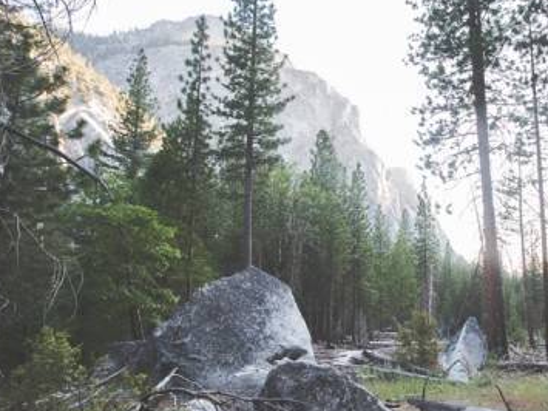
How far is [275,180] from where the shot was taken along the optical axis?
45.2 m

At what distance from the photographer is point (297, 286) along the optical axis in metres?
41.2

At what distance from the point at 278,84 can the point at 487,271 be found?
709 inches

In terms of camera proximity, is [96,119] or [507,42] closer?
[507,42]

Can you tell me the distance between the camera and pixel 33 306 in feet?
31.8

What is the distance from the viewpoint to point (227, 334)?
11182mm

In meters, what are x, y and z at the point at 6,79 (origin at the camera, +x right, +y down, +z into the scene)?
(-2.50, -1.19, 5.26)

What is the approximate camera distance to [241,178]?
29.9 meters

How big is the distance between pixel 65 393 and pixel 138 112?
108 feet

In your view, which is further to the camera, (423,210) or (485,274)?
(423,210)

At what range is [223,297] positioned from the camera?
12003mm

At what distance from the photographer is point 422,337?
14.6 m

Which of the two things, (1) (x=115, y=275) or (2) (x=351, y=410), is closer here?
(2) (x=351, y=410)

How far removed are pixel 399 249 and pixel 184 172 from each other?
117ft

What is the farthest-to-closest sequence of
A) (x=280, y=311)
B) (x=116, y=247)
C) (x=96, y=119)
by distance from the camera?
(x=96, y=119)
(x=116, y=247)
(x=280, y=311)

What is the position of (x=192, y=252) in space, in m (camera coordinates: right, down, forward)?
(-4.24, 2.61, 27.05)

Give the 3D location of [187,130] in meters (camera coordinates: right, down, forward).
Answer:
(-4.68, -4.19, 29.00)

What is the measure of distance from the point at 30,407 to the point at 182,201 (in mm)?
23213

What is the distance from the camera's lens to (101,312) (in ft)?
68.3

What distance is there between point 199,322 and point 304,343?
2540 millimetres

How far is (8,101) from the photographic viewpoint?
4.32 metres

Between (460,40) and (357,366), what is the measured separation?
12089 mm

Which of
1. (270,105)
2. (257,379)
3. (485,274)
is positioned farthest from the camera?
(270,105)
